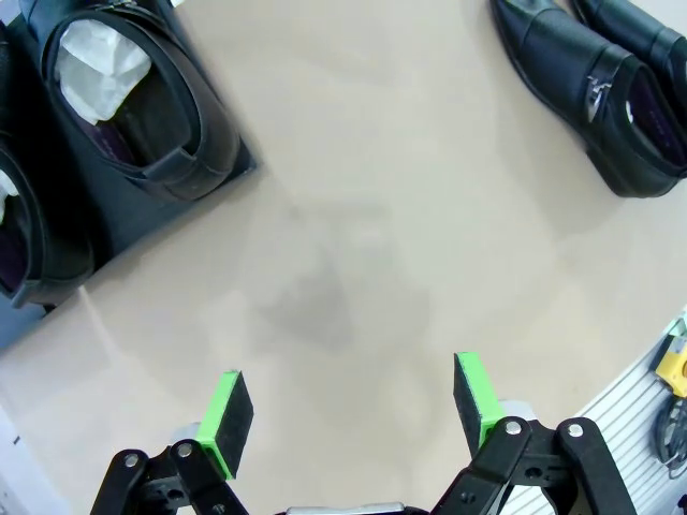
Input: From the camera's point of view, which is nearer: the surface at (471, 152) or the stand seen at (119, 226)?
Output: stand seen at (119, 226)
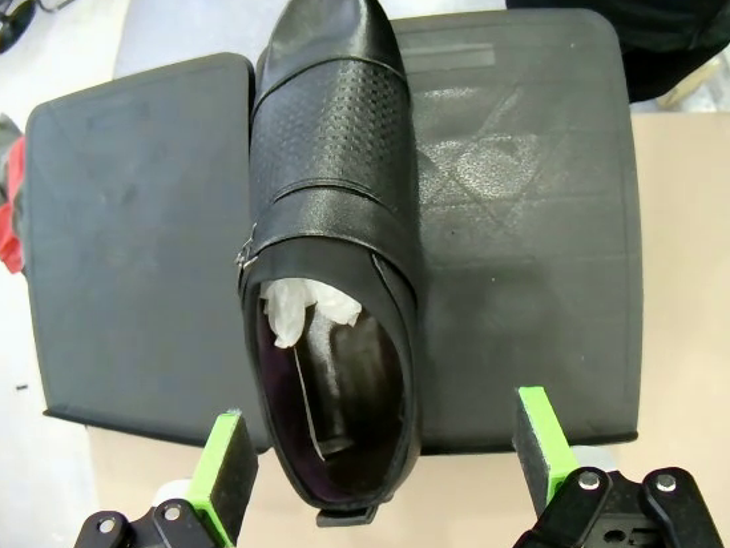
Input: From the camera's point of view, which is nearer: the racked shoe seen at (330, 213) or the surface at (279, 25)?
Output: racked shoe seen at (330, 213)
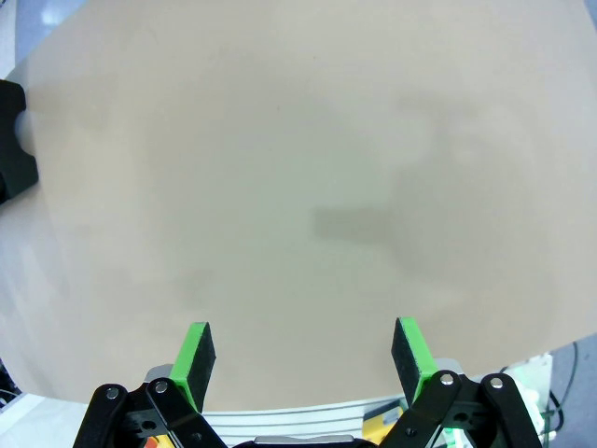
Input: From the camera's point of view, which is nearer: the surface at (84, 346) or the smooth tan tabletop seen at (309, 167)?
Output: smooth tan tabletop seen at (309, 167)
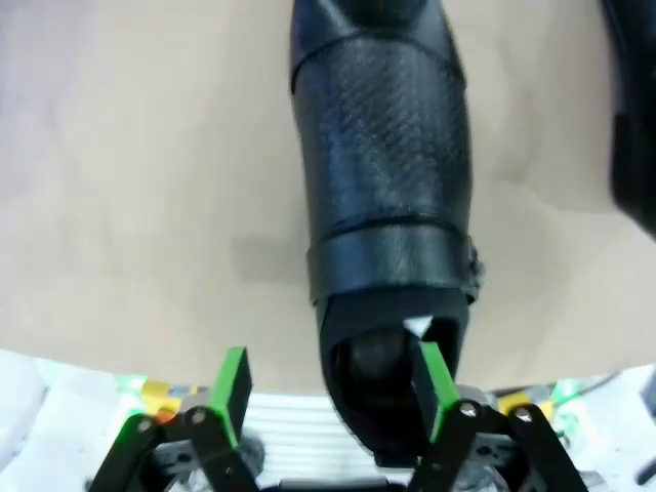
Input: From the camera's point of view, which is nearer: the tan tabletop seen at (134, 205) or the surface at (277, 77)?
Output: surface at (277, 77)
